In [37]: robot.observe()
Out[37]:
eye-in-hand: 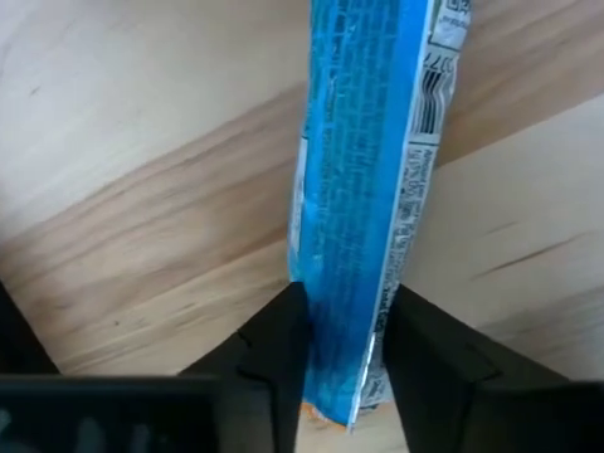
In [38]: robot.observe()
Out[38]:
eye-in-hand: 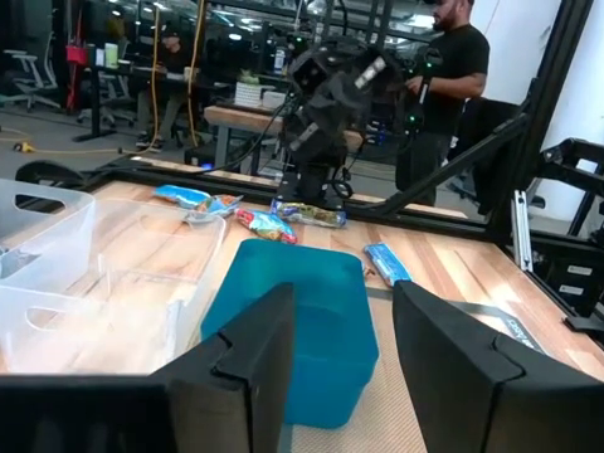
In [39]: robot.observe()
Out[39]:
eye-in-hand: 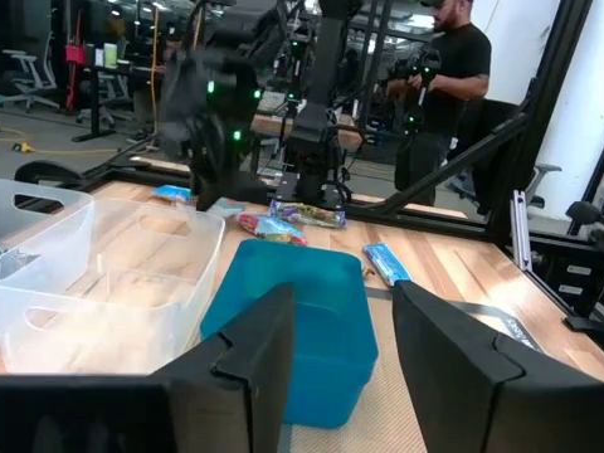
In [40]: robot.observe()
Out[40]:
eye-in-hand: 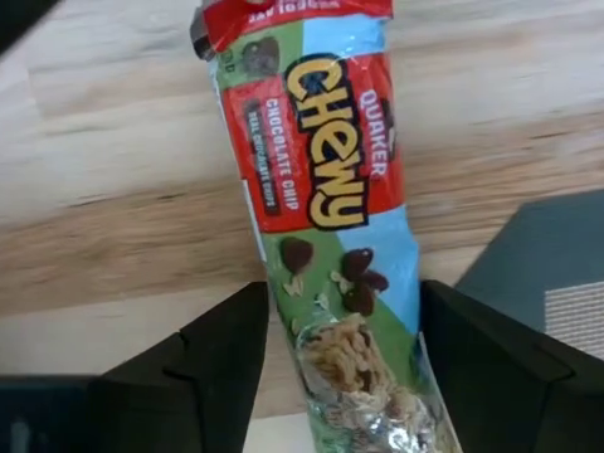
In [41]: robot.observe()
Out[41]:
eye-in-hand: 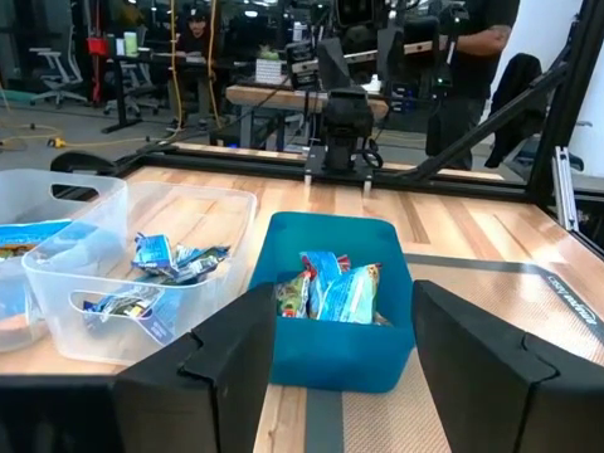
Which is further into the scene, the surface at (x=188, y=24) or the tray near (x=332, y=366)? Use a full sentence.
Comparing the tray near (x=332, y=366) and the surface at (x=188, y=24), the more distant object is the surface at (x=188, y=24).
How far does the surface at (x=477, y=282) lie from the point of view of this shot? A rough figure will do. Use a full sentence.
The distance from the camera to the surface at (x=477, y=282) is 46 cm.
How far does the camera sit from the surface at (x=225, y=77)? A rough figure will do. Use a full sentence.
The range from the camera to the surface at (x=225, y=77) is 344 cm.
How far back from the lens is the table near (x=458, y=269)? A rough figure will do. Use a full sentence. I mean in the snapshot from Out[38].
The table near (x=458, y=269) appears at a camera distance of 63 cm.
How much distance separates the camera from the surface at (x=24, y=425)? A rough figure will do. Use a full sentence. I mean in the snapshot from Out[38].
The estimated depth of the surface at (x=24, y=425) from the camera is 4 cm.
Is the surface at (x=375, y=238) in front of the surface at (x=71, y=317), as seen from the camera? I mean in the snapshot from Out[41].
nope
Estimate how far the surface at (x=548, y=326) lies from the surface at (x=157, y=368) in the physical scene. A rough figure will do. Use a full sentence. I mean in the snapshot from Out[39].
The surface at (x=157, y=368) and the surface at (x=548, y=326) are 46 cm apart.
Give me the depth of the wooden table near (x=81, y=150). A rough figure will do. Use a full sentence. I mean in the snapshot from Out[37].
The wooden table near (x=81, y=150) appears at a camera distance of 12 cm.
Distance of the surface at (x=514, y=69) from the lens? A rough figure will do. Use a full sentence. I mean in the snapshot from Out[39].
The surface at (x=514, y=69) sits 349 cm from the camera.
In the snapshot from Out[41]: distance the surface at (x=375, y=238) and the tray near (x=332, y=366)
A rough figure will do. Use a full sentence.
The distance separating the surface at (x=375, y=238) and the tray near (x=332, y=366) is roughly 18 cm.
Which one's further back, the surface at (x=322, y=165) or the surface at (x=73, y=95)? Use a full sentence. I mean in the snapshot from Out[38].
Of the surface at (x=322, y=165) and the surface at (x=73, y=95), the more remote from the camera is the surface at (x=73, y=95).
